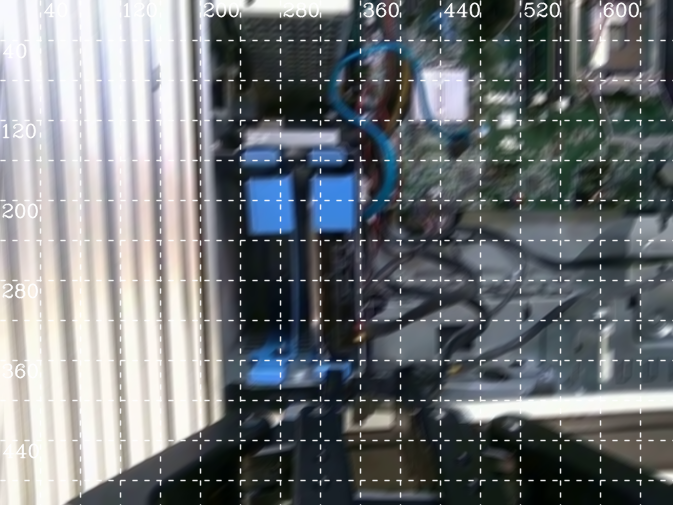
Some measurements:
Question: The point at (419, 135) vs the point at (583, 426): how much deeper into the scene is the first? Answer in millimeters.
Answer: The gap is 132 mm.

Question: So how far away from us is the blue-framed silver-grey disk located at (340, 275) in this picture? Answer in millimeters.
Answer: Its depth is about 208 mm.

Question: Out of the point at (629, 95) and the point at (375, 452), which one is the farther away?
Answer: The point at (629, 95) is farther.

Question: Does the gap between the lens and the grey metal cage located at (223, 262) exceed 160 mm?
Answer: yes

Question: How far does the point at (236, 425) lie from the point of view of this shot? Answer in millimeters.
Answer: Its depth is about 108 mm.

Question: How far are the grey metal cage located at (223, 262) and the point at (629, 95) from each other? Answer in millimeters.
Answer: Approximately 370 mm.

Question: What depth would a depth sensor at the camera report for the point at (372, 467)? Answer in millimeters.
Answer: 195 mm.

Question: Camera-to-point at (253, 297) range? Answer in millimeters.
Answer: The camera is 335 mm from the point at (253, 297).

